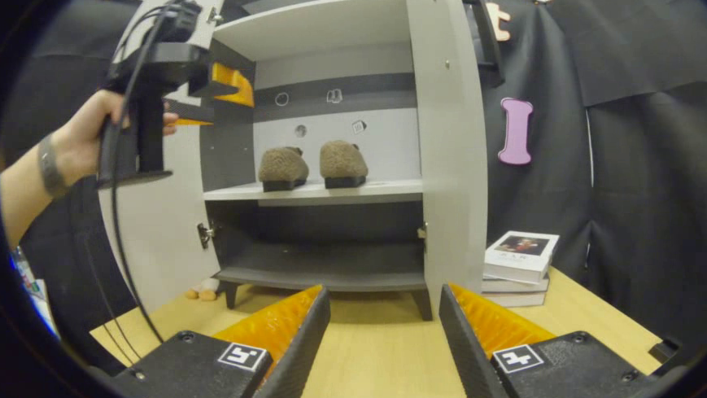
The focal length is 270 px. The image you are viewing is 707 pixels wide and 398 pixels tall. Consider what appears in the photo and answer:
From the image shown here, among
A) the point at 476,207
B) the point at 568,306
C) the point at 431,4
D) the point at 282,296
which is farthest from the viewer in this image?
the point at 282,296

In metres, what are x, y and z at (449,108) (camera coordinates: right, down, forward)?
(0.087, -0.094, 0.214)

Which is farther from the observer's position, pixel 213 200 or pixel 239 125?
pixel 239 125

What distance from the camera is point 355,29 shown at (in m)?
0.53

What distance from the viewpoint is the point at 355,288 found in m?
0.44

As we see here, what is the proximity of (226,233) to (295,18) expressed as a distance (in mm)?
595

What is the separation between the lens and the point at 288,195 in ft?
1.49

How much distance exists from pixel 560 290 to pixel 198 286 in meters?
0.92

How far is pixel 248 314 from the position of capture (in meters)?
0.52

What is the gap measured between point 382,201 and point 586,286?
1111 mm

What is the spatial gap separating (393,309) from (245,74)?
0.82 meters

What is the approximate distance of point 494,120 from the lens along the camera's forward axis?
0.84 metres

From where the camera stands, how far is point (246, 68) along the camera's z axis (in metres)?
0.65

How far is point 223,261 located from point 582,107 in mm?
1391

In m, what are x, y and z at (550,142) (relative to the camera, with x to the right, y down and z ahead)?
(0.774, -0.247, 0.792)

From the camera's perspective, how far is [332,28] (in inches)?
20.62

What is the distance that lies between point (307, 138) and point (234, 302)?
1.749ft

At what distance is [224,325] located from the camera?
1.525 ft

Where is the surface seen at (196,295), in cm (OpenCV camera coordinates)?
(-43.5, 29.9, 56.8)

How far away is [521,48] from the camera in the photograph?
2.420ft

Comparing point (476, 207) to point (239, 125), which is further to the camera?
point (239, 125)

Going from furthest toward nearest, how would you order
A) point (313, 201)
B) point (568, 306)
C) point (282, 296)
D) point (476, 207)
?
point (313, 201)
point (282, 296)
point (568, 306)
point (476, 207)
